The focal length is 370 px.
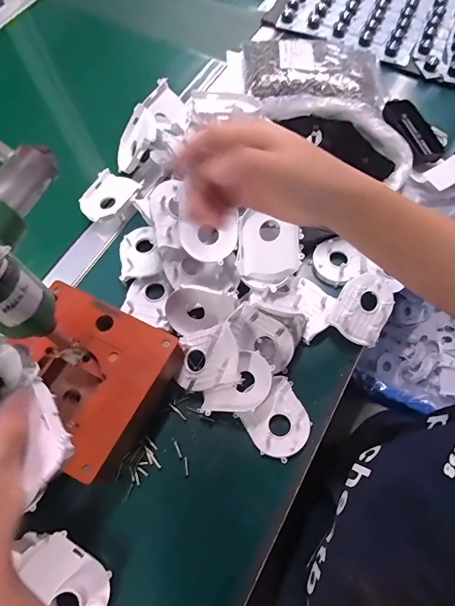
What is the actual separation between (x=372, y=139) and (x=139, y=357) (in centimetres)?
39.3

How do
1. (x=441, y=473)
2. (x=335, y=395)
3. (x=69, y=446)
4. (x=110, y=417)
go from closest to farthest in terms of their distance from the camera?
1. (x=441, y=473)
2. (x=69, y=446)
3. (x=110, y=417)
4. (x=335, y=395)

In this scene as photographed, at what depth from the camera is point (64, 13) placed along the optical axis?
0.776 meters

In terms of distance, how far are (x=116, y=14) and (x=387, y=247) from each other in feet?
2.428

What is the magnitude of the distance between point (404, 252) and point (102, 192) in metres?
0.397

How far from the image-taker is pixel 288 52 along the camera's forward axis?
576 mm

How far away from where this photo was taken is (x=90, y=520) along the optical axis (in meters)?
0.356

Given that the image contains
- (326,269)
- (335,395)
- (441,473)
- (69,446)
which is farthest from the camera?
(326,269)

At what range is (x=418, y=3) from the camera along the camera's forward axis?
26.50 inches

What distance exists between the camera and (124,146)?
573 mm

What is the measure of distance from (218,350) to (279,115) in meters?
0.327

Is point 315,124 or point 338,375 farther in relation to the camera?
point 315,124

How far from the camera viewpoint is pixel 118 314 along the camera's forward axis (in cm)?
38.8

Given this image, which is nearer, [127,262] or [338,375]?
[338,375]

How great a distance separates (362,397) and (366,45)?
583mm

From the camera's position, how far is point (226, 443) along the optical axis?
38.8 centimetres

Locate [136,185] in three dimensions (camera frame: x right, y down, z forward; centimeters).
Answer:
(-11.8, -15.2, 52.0)

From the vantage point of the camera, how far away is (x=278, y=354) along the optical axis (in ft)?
1.344

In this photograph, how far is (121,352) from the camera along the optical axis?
14.45 inches

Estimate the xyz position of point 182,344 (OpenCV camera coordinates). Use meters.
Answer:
(-0.048, 0.046, 0.407)

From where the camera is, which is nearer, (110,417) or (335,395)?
(110,417)

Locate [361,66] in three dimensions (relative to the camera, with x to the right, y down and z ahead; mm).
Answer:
(208, -362, 595)

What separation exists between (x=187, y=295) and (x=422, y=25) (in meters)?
0.633
